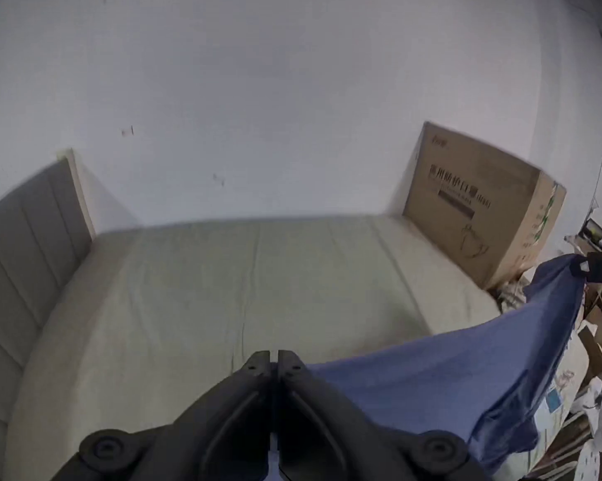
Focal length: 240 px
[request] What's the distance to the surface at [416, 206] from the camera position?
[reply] 110.6 cm
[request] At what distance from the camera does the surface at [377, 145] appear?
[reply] 95.3 cm
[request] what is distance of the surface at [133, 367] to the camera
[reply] 36.4 cm
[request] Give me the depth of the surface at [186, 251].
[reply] 72.5 cm
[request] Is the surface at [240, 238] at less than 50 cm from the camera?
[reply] nope
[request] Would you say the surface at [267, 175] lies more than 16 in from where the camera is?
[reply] yep
